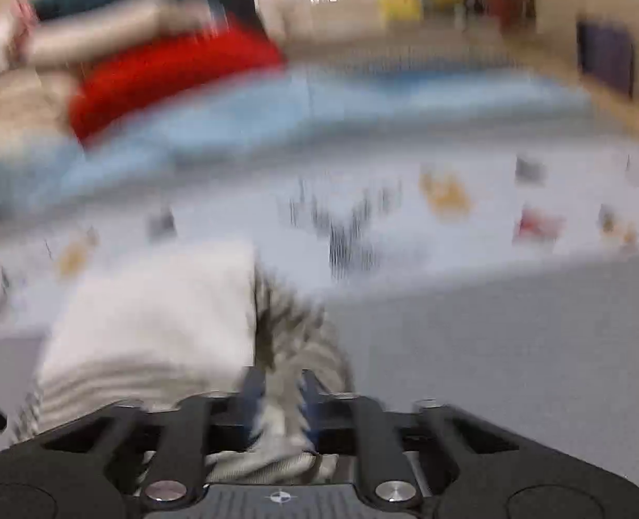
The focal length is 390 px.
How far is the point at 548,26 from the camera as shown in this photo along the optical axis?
42.17 inches

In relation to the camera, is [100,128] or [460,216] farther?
[100,128]

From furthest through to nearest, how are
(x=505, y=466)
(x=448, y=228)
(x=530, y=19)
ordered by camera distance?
(x=530, y=19) → (x=448, y=228) → (x=505, y=466)

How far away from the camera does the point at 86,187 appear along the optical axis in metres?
0.83

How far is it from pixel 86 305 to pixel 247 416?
341mm

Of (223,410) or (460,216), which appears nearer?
(223,410)

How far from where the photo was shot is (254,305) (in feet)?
1.11

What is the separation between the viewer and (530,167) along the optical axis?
0.56 metres

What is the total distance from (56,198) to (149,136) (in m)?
0.31

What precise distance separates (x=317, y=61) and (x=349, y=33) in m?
0.16

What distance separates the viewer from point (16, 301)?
1.668 feet

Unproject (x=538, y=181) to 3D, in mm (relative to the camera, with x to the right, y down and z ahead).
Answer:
(338, -125, 527)

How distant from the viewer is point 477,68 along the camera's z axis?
3.503 ft

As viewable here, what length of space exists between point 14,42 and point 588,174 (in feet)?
4.84

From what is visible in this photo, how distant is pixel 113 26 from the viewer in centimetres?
79.4

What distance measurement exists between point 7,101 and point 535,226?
51.59 inches

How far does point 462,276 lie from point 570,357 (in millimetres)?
147

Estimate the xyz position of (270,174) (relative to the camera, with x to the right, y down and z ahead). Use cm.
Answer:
(-8.5, -14.9, 67.2)

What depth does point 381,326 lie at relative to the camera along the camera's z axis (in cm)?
36.6

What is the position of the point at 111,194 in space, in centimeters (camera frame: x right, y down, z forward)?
(-45.3, -15.0, 76.5)

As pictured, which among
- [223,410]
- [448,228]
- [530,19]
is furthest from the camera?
[530,19]

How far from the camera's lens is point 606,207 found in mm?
453
